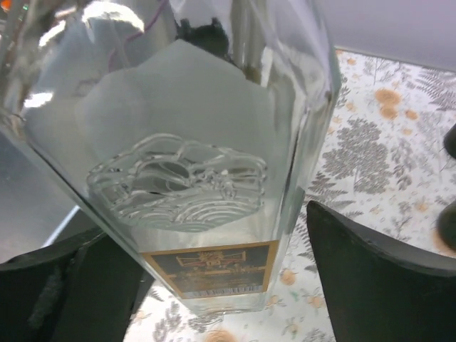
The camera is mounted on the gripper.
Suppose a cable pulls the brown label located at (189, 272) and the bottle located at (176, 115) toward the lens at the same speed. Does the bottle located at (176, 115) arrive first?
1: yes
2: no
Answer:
1
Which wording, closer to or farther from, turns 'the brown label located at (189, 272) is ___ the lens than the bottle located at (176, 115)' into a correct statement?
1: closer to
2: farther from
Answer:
2
